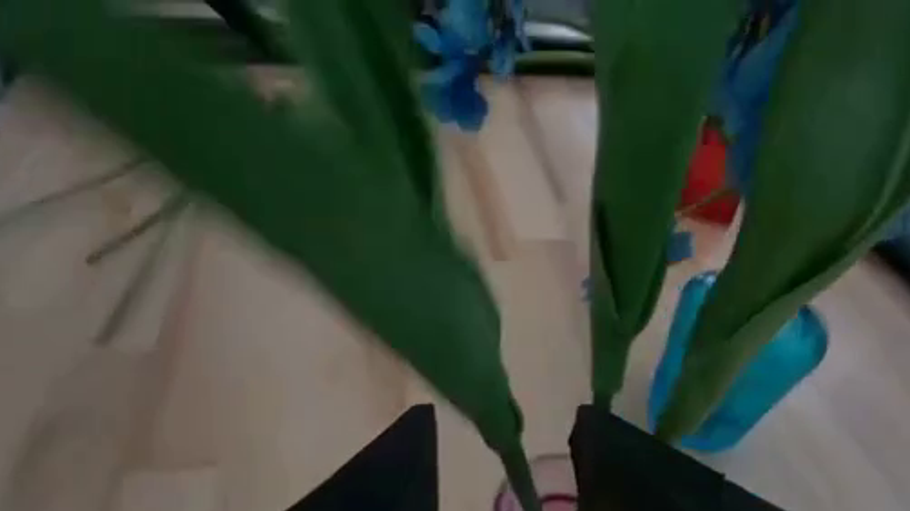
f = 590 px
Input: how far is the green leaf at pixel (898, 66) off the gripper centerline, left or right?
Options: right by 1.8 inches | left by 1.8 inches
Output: right by 1.8 inches
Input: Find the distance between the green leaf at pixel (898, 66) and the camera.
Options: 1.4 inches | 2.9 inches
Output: 2.9 inches
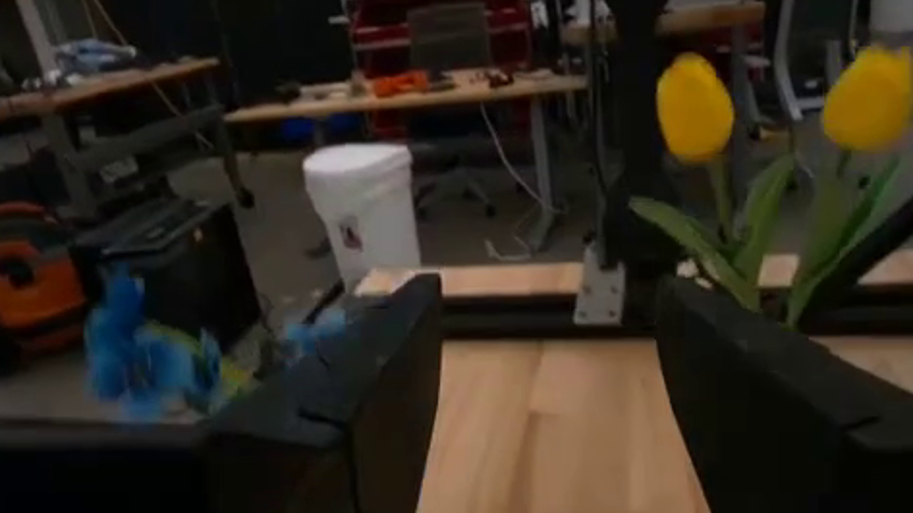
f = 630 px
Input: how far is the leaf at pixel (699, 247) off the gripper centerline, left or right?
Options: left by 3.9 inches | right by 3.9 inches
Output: right by 3.9 inches
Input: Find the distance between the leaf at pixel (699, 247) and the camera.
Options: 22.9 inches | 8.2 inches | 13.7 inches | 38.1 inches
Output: 13.7 inches
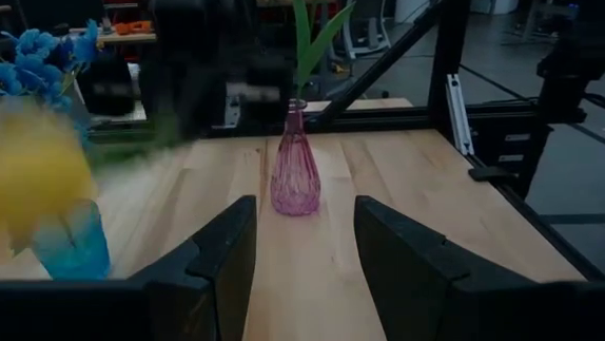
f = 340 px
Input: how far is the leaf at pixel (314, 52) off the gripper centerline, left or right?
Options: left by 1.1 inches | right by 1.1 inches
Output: right by 1.1 inches
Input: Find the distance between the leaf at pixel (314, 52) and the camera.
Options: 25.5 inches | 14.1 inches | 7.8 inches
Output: 14.1 inches
